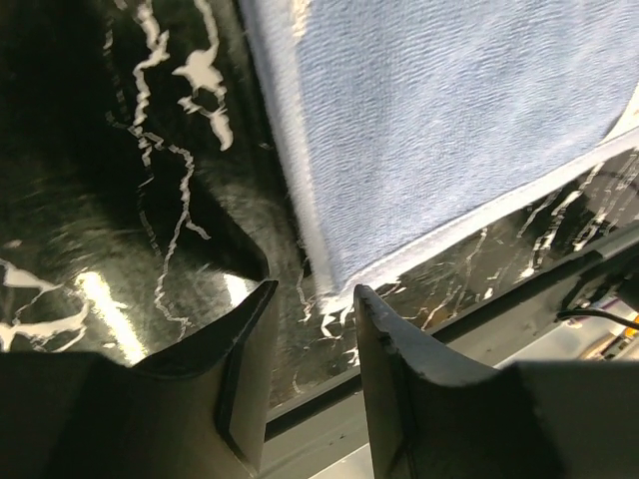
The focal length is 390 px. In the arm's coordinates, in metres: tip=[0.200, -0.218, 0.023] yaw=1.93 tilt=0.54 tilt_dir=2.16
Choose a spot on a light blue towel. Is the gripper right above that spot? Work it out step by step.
Light blue towel: pixel (426, 117)
Going straight down, the gripper lands at: (298, 269)
Error right in the picture ~ 0.052 m
Error up in the picture ~ 0.055 m
Picture right, in the arm's axes = (cos(yaw), sin(yaw)) = (cos(1.93), sin(1.93)) = (-0.352, 0.936)
Picture up, in the arm's axes = (-sin(yaw), cos(yaw)) = (-0.936, -0.352)
Move = error right * picture right + error up * picture up = 0.052 * (-0.352, 0.936) + 0.055 * (-0.936, -0.352) = (-0.070, 0.029) m
Target = tip + move = (0.200, -0.218) + (-0.070, 0.029) = (0.130, -0.189) m
Length of the move = sqrt((-0.070)**2 + 0.029**2) = 0.076 m
Lined up (within 0.02 m)? 0.076 >= 0.02, so no
